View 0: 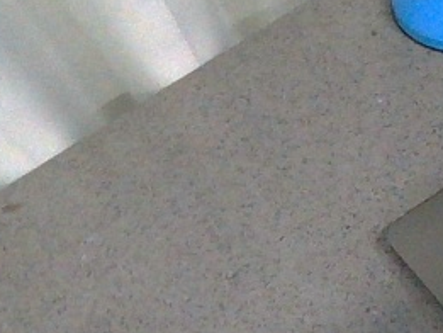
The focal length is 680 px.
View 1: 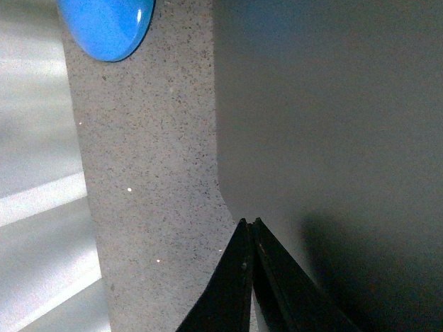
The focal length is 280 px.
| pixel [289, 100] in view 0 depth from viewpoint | 0.501 m. |
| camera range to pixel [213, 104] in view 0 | 0.527 m. |
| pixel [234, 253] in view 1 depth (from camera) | 0.078 m. |
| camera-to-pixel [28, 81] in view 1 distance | 0.332 m. |
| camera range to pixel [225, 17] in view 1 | 0.208 m. |
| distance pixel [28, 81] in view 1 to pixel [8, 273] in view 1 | 0.232 m. |
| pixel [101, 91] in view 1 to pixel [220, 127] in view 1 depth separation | 0.092 m. |
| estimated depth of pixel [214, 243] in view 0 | 0.442 m. |
